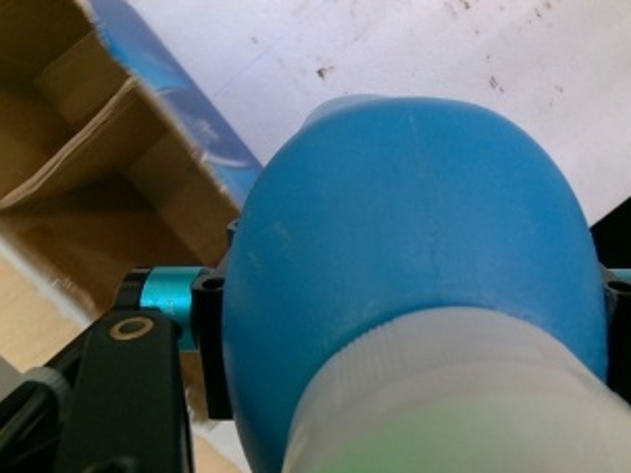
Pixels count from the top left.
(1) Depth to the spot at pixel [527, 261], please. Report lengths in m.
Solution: 0.080 m
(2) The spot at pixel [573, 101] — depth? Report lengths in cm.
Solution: 37.1 cm
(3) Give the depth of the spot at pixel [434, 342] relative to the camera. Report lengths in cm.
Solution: 6.5 cm
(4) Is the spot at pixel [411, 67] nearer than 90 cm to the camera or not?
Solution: yep
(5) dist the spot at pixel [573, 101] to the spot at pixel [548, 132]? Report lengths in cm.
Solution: 3.3 cm
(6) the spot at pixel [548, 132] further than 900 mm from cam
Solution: nope
